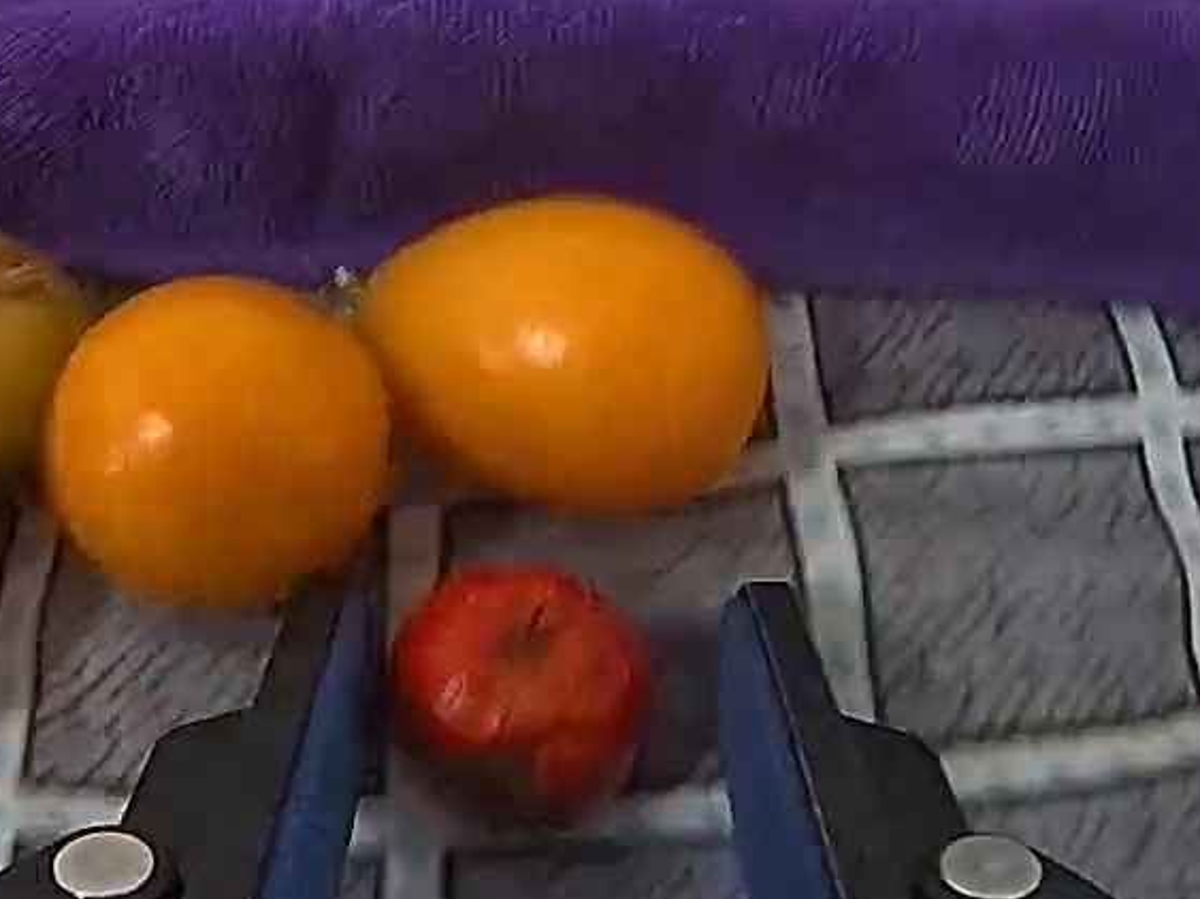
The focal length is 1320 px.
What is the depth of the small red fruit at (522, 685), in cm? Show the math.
Physical size ≈ 2.3 cm
Opposite edges: (409, 615), (634, 755)
Size in the image = sqrt((634 - 409)^2 + (755 - 615)^2) = 265 px
Depth = focal length * physical size / size in the image = 1320 * 2.3 / 265 = 11.5 cm
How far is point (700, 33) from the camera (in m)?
0.130
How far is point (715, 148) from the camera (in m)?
0.137
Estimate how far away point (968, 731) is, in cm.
11.6
